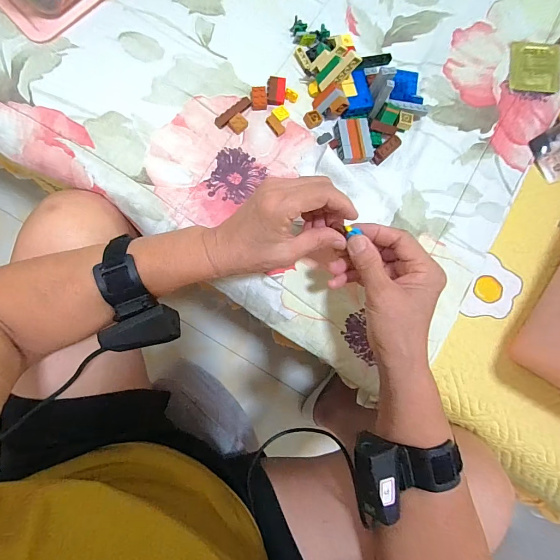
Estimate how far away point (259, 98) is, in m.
0.387
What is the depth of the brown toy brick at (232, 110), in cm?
38.3
